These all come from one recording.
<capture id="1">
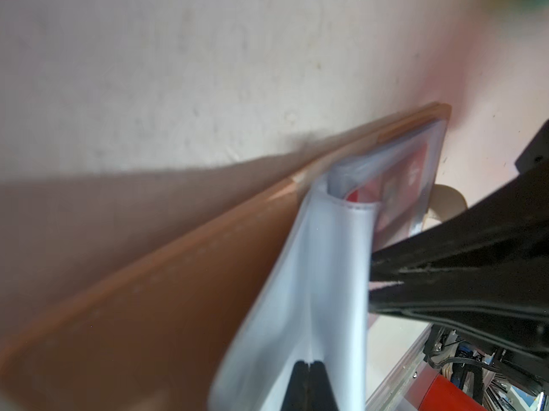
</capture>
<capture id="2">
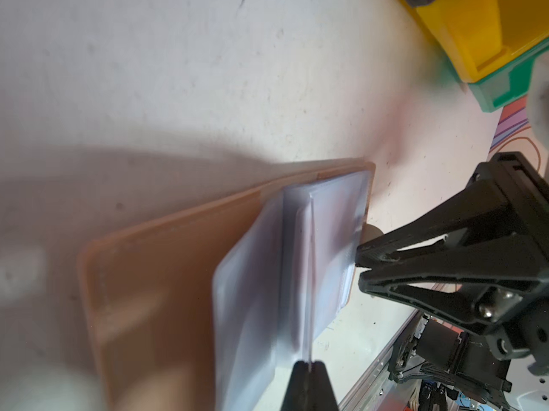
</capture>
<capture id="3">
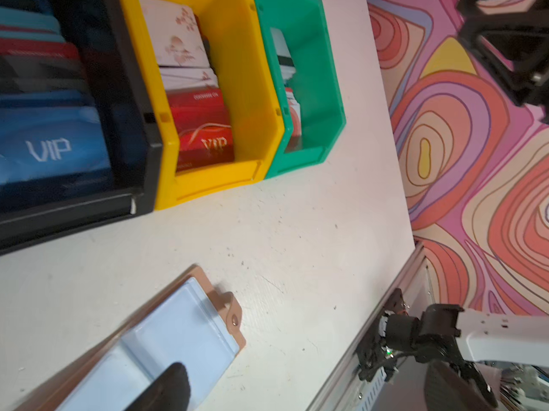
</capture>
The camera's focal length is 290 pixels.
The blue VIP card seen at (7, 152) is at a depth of 8 inches.
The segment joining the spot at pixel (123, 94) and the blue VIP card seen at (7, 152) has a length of 3 inches.
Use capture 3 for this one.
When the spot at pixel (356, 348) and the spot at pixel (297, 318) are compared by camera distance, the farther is the spot at pixel (356, 348).
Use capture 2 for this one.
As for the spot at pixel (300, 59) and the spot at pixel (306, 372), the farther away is the spot at pixel (300, 59).
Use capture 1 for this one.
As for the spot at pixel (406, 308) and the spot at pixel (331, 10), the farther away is the spot at pixel (406, 308).
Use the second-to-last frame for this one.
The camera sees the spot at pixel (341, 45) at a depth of 5 inches.
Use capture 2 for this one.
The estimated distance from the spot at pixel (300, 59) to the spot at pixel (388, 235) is 4 inches.
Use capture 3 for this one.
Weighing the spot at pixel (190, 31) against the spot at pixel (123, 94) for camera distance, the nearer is the spot at pixel (123, 94).
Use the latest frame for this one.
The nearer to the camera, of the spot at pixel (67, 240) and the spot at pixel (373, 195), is the spot at pixel (67, 240).
